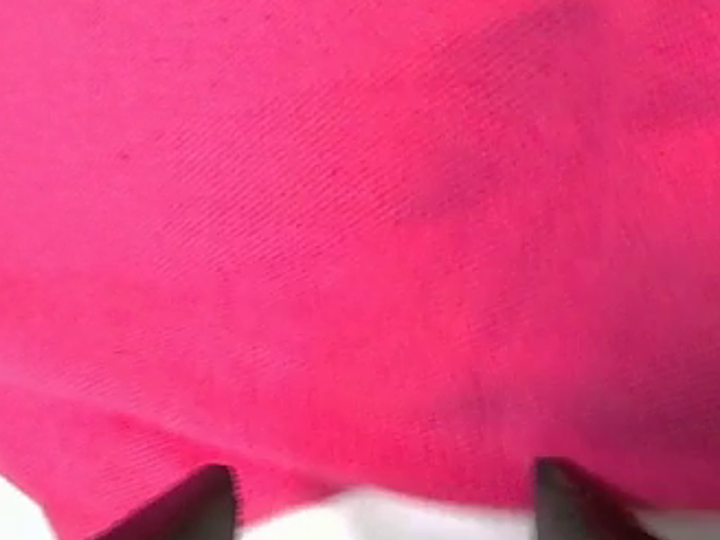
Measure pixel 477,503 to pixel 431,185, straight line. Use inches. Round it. 2 inches
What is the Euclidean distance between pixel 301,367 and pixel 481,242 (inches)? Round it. 2 inches
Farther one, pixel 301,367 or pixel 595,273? Pixel 301,367
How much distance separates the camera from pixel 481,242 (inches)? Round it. 6 inches
